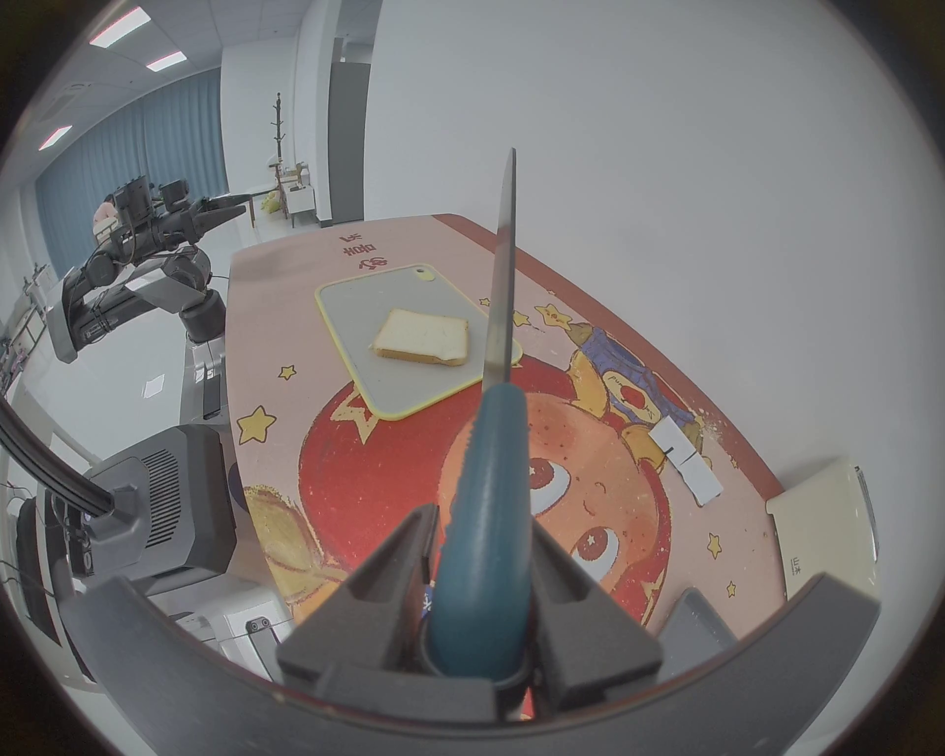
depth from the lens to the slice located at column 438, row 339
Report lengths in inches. 11.6 inches
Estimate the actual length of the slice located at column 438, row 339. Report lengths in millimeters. 105 millimeters
